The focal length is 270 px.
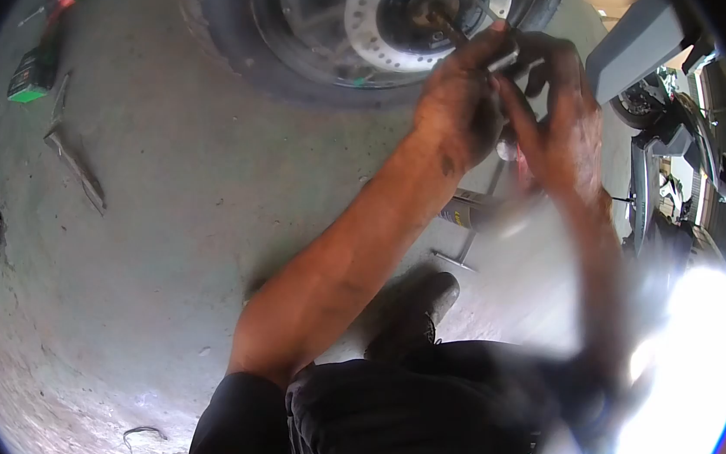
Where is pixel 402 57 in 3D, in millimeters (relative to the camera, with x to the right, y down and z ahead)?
(44, -181, 242)

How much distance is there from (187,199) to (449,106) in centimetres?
38.0

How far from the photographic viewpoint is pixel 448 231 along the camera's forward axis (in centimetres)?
62.1

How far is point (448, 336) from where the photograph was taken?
71.9 cm

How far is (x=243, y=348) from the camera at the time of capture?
0.631 feet

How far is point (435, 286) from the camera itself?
1.868ft

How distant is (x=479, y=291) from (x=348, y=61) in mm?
668

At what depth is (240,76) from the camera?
0.750 feet

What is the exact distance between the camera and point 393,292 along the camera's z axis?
1.911ft

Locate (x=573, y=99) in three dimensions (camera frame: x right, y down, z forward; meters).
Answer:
(0.135, -0.081, 0.115)

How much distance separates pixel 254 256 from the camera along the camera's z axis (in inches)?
16.57

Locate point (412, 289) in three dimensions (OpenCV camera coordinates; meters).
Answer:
(0.110, 0.138, 0.574)

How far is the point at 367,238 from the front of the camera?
190mm

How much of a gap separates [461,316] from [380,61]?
2.294ft

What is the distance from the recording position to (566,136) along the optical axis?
0.433ft

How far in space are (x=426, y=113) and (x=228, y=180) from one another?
1.053 feet
